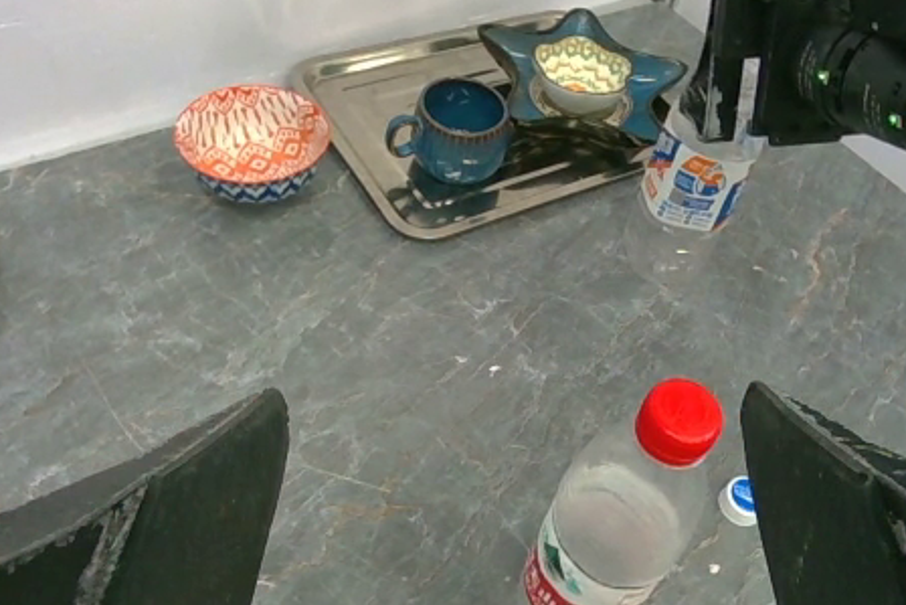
### Would tapping the red cap located at column 680, row 417 from the left move it closer to the middle of the image?
no

### For a grab at the centre of this view, which way should the robot correct to get the red-capped bottle located at column 629, row 498, left or right?
right

### Which direction, right or left, is a sideways-moving arm going if it passes over the red-capped bottle located at column 629, row 498 before the blue mug located at column 460, row 142?
left

### Of the two upright gridlines in a rule-of-thirds overlay, which one, right or left, is more distant from the red cap located at column 680, row 417?
left

